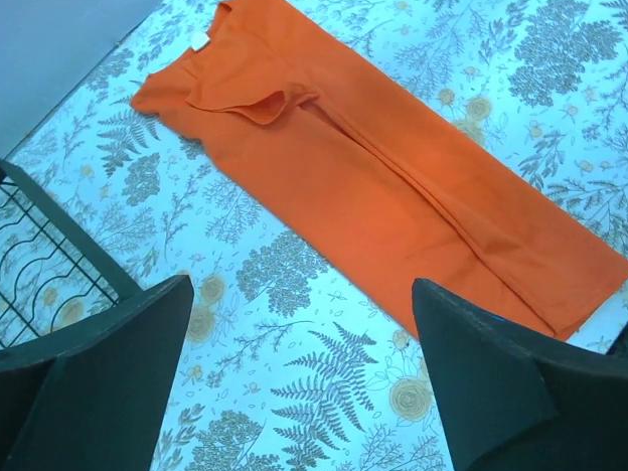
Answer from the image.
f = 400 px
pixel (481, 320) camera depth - 10.0 cm.
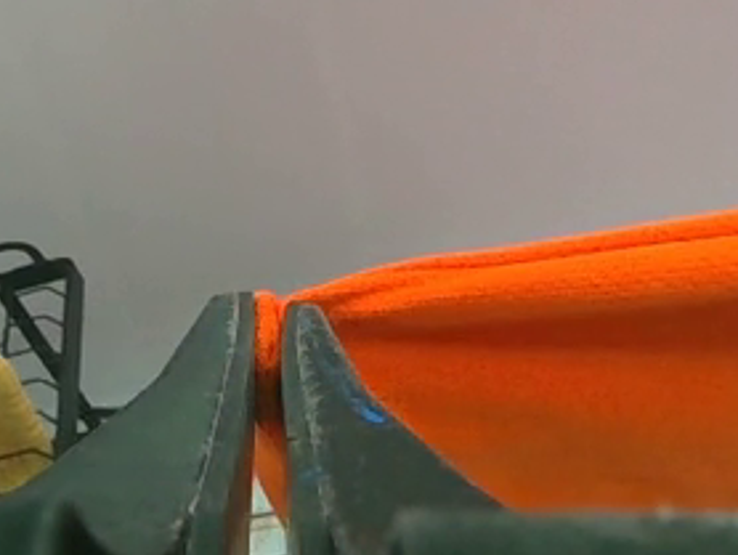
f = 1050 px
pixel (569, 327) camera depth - 16.1 cm.
